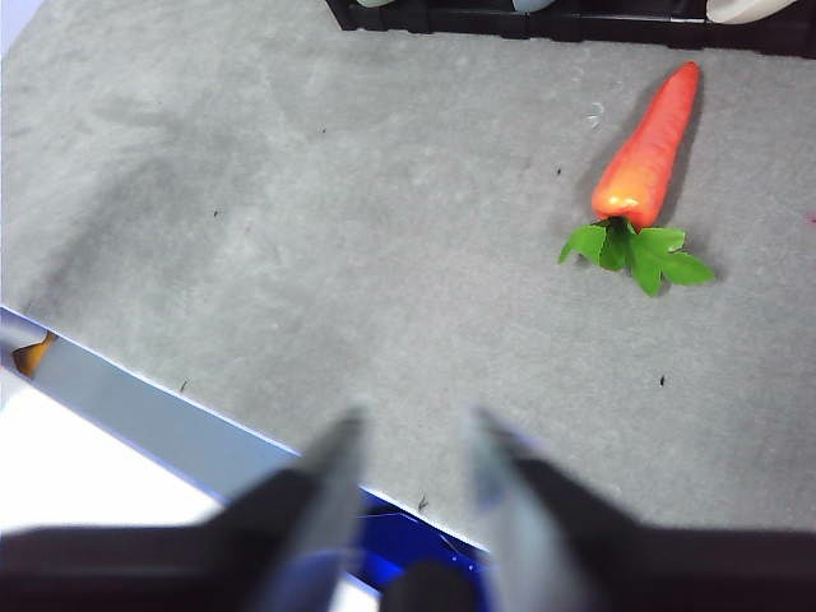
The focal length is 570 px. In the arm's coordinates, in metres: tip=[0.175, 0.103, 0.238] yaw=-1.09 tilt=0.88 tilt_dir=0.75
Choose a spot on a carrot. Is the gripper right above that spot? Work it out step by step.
Carrot: at (633, 185)
Where the gripper would land: (535, 524)
Error right in the picture ~ 0.079 m
Error up in the picture ~ 0.189 m
Picture right, in the arm's axes = (cos(yaw), sin(yaw)) = (cos(-1.09), sin(-1.09)) = (0.462, -0.887)
Picture up, in the arm's axes = (-sin(yaw), cos(yaw)) = (0.887, 0.462)
Move = error right * picture right + error up * picture up = 0.079 * (0.462, -0.887) + 0.189 * (0.887, 0.462) = (0.204, 0.017) m
Target = tip + move = (0.175, 0.103) + (0.204, 0.017) = (0.379, 0.120) m
Length of the move = sqrt(0.204**2 + 0.017**2) = 0.205 m
Lined up (within 0.02 m)? 0.205 >= 0.02, so no
